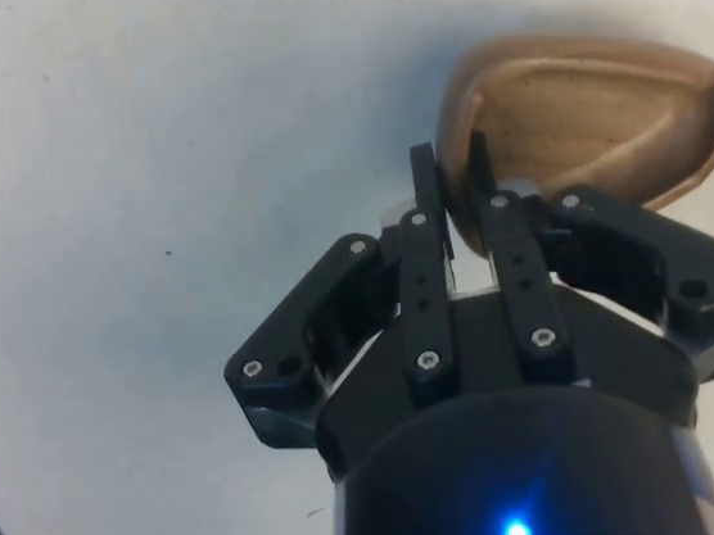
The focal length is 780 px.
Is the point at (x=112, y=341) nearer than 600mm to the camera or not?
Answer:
Yes
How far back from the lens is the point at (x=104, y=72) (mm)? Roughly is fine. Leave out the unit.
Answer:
299
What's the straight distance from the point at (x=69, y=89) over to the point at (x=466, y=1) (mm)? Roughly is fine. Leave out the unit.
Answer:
154
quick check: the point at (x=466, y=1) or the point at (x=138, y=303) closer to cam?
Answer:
point at (x=466, y=1)
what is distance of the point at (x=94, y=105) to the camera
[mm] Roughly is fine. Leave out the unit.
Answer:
309
